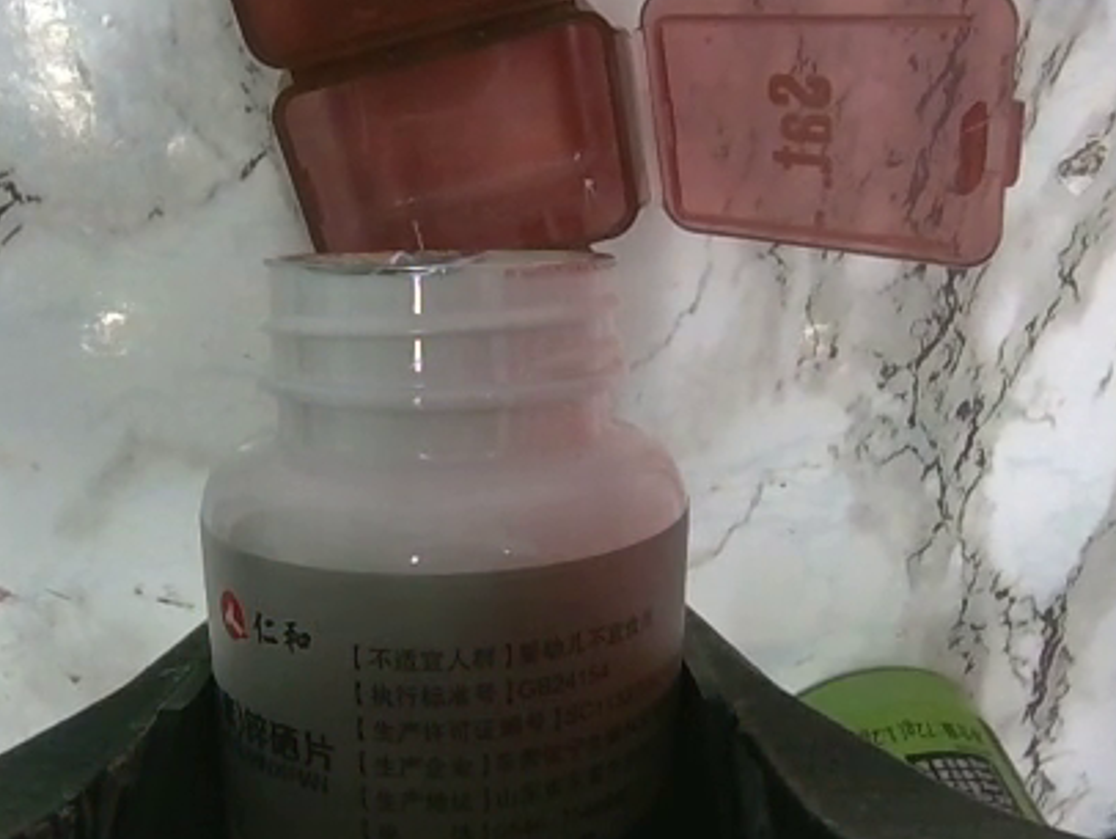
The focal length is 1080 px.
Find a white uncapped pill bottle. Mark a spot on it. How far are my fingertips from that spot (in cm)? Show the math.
Where the fingertips would meet: pixel (460, 616), depth ~ 14.9 cm
White uncapped pill bottle: pixel (443, 719), depth ~ 9.4 cm
Forward = object depth - fingertip depth = 9.4 - 14.9 = -5.5 cm
Right of the fingertips ~ 0.1 cm
Down from the fingertips ~ 0.2 cm
Total distance = sqrt(forward**2 + right**2 + down**2) = sqrt((-5.5)**2 + 0.1**2 + 0.2**2) = 5.5 cm
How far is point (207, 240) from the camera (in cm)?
14.8
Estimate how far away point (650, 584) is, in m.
0.10
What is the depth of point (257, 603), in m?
0.10
